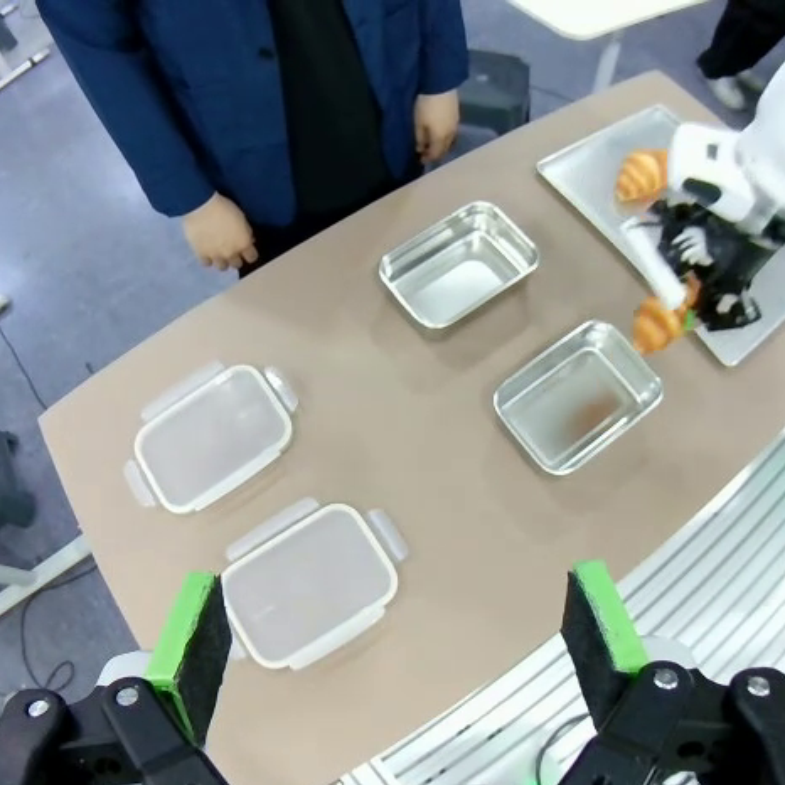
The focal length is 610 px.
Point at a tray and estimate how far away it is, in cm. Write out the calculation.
Position in the image: (470, 256)
Endpoints: (399, 304), (515, 226)
Size in the image = √((515 - 399)² + (304 - 226)²) = 140 px
True size ≈ 18.4 cm
Depth = focal length × true size / size in the image = 610 × 18.4 / 140 = 80.2 cm
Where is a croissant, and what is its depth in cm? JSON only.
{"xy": [642, 176], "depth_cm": 79.7}
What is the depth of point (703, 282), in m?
0.456
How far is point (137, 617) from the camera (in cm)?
65.8
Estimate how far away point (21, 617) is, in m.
1.489
